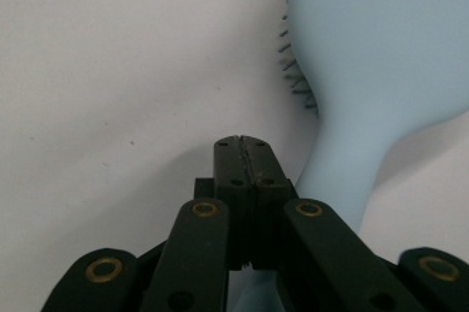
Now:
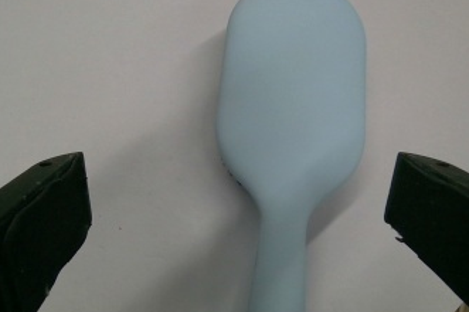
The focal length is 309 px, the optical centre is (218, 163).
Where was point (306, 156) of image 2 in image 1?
[422, 62]
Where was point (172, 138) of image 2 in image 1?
[212, 32]
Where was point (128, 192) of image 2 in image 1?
[146, 96]
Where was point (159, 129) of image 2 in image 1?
[196, 19]
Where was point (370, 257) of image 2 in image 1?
[462, 224]
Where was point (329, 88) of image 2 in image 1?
out of view
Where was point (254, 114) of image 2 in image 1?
out of view
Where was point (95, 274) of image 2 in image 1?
[93, 198]
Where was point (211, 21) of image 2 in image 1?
out of view
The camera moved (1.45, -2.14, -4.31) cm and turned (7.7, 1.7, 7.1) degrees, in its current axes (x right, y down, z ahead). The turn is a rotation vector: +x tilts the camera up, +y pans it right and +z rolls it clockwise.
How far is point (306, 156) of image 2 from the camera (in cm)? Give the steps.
In image 1: (422, 62)
Lens distortion: small
With the camera's turn undone = (422, 62) rotated by (-7.7, -1.7, -7.1) degrees = (391, 85)
Shift in x = 391 − 306 = 85 px
Pixels from centre = 391 − 218 = 173 px
Depth = (focal length × move right − pixels from centre × move ahead) / shift = (309 × 1.45 − 173 × (-4.31)) / 85 = (448.05 − (-745.63)) / 85 = 1193.68 / 85 = 14.0 cm
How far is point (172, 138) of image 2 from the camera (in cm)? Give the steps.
In image 1: (212, 32)
Lens distortion: small
With the camera's turn undone = (212, 32) rotated by (-7.7, -1.7, -7.1) degrees = (190, 81)
Shift in y = 81 − 138 = -57 px
Pixels from centre = 81 − 163 = -82 px
Depth = (focal length × move down − pixels from centre × move ahead) / shift = (309 × (-2.14) − (-82) × (-4.31)) / (-57) = (-661.26 − 353.42) / (-57) = -1014.68 / (-57) = 17.8 cm
